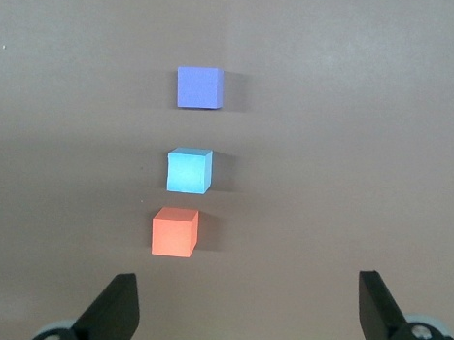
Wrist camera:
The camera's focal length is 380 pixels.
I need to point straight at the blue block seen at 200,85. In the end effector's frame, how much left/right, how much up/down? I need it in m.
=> left by 0.094, then up by 0.098
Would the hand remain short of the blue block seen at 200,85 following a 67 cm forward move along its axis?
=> no
